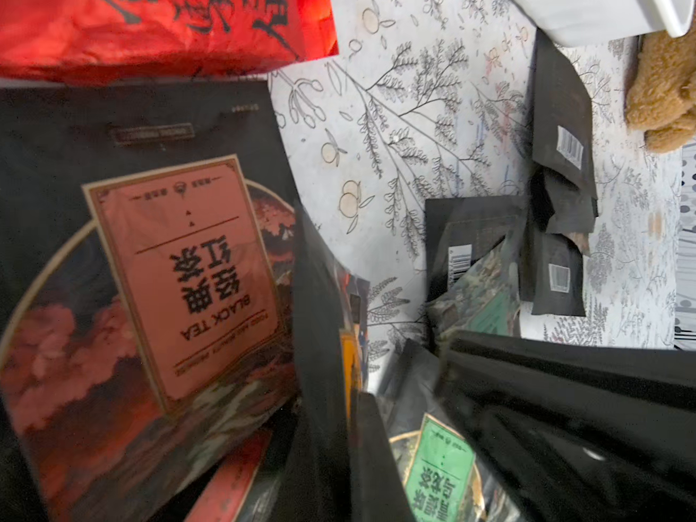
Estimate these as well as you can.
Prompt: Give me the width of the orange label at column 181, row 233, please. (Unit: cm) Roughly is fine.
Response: Roughly 4 cm.

